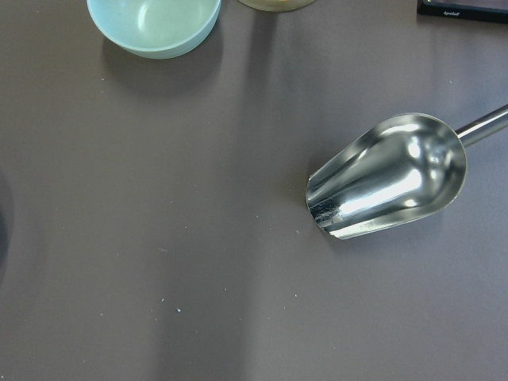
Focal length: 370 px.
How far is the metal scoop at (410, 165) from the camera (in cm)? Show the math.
Physical size ~ 9.7 cm
Opposite edges: (394, 117), (427, 215)
Size in the image = sqrt((427 - 394)**2 + (215 - 117)**2) = 103 px
Depth = focal length * physical size / size in the image = 370 * 9.7 / 103 = 34.8 cm
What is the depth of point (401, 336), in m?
0.353
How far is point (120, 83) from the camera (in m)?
0.403
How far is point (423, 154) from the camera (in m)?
0.338
